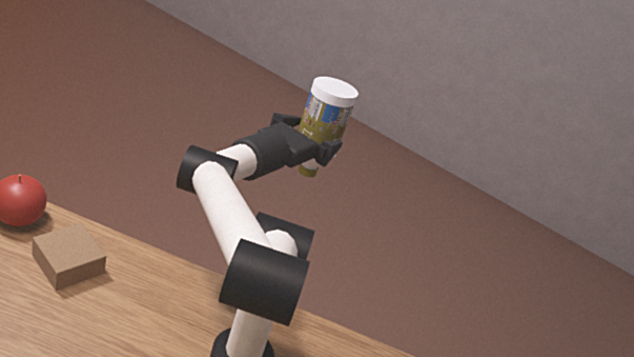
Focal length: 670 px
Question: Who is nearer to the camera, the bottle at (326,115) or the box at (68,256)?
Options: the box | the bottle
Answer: the box

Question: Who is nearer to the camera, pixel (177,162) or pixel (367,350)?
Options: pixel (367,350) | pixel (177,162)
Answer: pixel (367,350)

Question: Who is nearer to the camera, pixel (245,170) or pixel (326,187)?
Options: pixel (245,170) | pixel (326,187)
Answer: pixel (245,170)

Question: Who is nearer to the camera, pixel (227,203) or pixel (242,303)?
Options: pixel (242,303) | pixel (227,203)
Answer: pixel (242,303)

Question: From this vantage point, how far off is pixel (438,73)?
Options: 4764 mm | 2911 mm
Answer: 2911 mm

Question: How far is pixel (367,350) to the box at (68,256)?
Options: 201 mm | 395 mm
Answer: 395 mm

